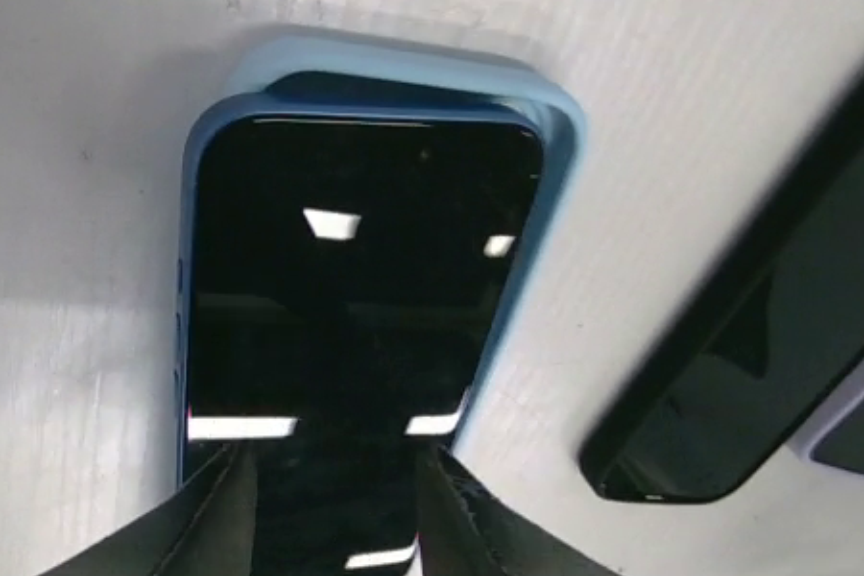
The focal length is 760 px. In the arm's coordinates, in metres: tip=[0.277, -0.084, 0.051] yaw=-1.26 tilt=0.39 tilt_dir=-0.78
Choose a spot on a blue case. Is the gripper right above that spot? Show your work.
Blue case: at (563, 141)
Going straight down, the gripper lands at: (304, 395)
Gap right in the image ≈ 0.059 m
Gap up in the image ≈ 0.046 m
Image right, in the arm's axes = (cos(yaw), sin(yaw)) = (cos(-1.26), sin(-1.26)) = (0.306, -0.952)
Image up, in the arm's axes = (-sin(yaw), cos(yaw)) = (0.952, 0.306)
Move = gap right × image right + gap up × image up = 0.059 × (0.306, -0.952) + 0.046 × (0.952, 0.306) = (0.062, -0.042) m
New position = tip + move = (0.277, -0.084) + (0.062, -0.042) = (0.339, -0.126) m
Length of the move = √(0.062² + (-0.042)²) = 0.075 m
Lined up (within 0.02 m)? 0.075 ≥ 0.02, so no
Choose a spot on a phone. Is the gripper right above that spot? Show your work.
Phone: at (338, 321)
Going straight down, the gripper lands at: (304, 395)
Gap right in the image ≈ 0.008 m
Gap up in the image ≈ 0.018 m
Image right, in the arm's axes = (cos(yaw), sin(yaw)) = (cos(-1.26), sin(-1.26)) = (0.306, -0.952)
Image up, in the arm's axes = (-sin(yaw), cos(yaw)) = (0.952, 0.306)
Move = gap right × image right + gap up × image up = 0.008 × (0.306, -0.952) + 0.018 × (0.952, 0.306) = (0.020, -0.002) m
New position = tip + move = (0.277, -0.084) + (0.020, -0.002) = (0.297, -0.086) m
Length of the move = √(0.020² + (-0.002)²) = 0.02010 m
Lined up (within 0.02 m)? 0.02010 ≥ 0.02, so no
